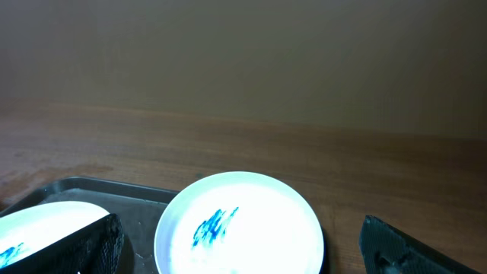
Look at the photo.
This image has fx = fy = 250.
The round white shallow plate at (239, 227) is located 8.7 inches from the end effector's fingertips.
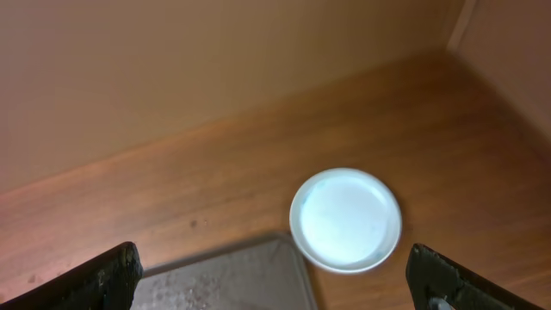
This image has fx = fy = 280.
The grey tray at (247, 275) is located 17.0 inches from the end effector's fingertips.
